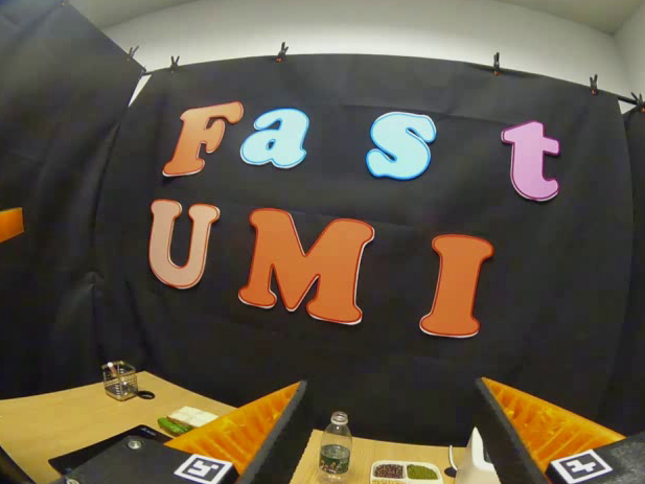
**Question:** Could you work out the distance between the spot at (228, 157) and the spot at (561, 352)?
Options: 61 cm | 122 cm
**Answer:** 122 cm

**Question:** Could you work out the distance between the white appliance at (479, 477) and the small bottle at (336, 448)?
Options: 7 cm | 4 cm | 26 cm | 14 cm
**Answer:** 26 cm

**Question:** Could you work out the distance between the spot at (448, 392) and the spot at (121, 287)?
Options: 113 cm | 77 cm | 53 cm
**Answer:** 113 cm

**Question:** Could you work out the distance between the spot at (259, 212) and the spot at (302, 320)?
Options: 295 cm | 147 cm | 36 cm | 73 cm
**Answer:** 36 cm

